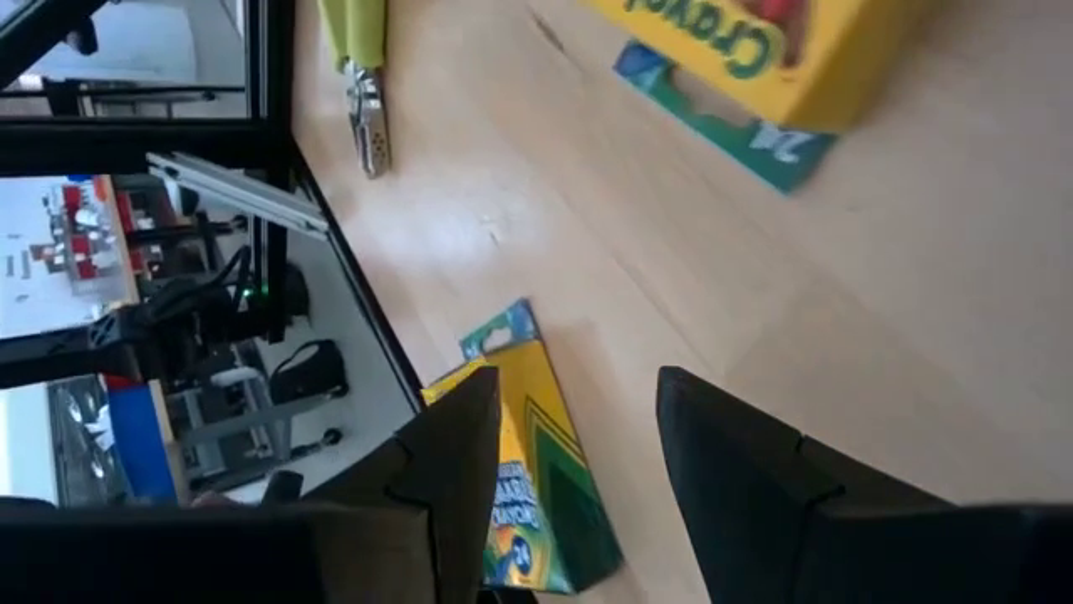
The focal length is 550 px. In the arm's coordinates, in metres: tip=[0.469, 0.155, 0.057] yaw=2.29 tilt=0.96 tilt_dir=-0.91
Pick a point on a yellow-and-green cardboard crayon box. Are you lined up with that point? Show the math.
Yellow-and-green cardboard crayon box: pixel (795, 56)
Where the gripper would land, going straight down: (775, 325)
Error right in the image ≈ 0.011 m
Error up in the image ≈ 0.064 m
Image right, in the arm's axes = (cos(yaw), sin(yaw)) = (cos(2.29), sin(2.29)) = (-0.659, 0.752)
Image up, in the arm's axes = (-sin(yaw), cos(yaw)) = (-0.752, -0.659)
Move = error right · image right + error up · image up = 0.011 · (-0.659, 0.752) + 0.064 · (-0.752, -0.659) = (-0.055, -0.034) m
New position = tip + move = (0.469, 0.155) + (-0.055, -0.034) = (0.414, 0.121) m
Distance to move = √((-0.055)² + (-0.034)²) = 0.065 m
Lined up (within 0.02 m)? 0.065 ≥ 0.02, so no
